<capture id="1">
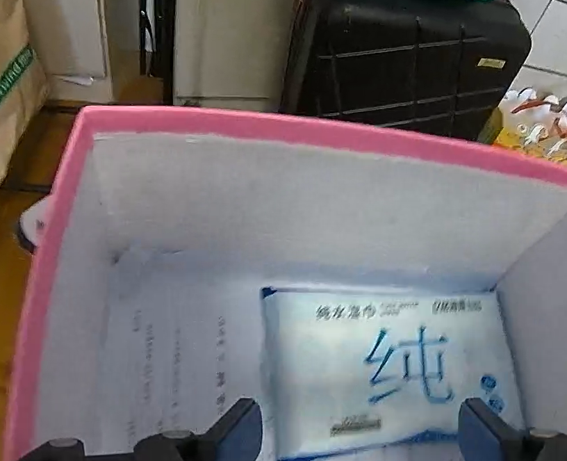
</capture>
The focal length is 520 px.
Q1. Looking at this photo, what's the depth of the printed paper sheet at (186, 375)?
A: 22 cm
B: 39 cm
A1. A

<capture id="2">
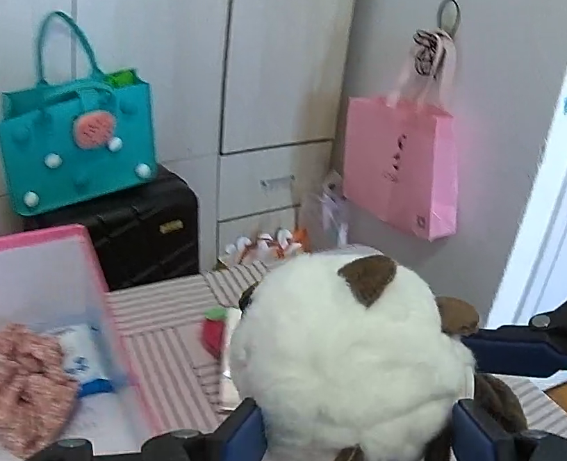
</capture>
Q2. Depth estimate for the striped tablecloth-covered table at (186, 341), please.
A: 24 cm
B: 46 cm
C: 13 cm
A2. B

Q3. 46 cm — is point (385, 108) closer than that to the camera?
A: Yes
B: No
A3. B

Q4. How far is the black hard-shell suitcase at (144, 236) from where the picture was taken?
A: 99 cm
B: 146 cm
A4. A

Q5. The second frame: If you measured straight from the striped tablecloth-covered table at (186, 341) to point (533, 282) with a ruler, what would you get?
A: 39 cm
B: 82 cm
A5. B

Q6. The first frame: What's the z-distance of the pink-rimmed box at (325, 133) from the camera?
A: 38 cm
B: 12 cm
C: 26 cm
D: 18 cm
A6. D

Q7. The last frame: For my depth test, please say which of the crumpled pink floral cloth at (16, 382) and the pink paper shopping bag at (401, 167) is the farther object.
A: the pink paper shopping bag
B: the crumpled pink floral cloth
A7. A

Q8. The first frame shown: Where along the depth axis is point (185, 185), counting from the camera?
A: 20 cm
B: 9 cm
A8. A

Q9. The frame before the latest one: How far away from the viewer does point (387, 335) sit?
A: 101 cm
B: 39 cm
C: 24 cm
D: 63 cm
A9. C

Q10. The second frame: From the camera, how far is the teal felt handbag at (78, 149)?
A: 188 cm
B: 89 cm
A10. B

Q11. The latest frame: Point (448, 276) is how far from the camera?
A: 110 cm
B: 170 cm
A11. A

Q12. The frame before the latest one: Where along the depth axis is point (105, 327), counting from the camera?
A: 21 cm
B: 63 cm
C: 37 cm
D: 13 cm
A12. A

